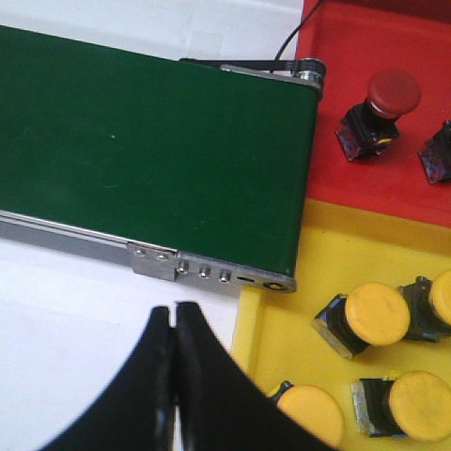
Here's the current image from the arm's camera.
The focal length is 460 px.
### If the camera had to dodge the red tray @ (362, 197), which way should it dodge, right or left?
left

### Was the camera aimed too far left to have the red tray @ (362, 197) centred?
yes

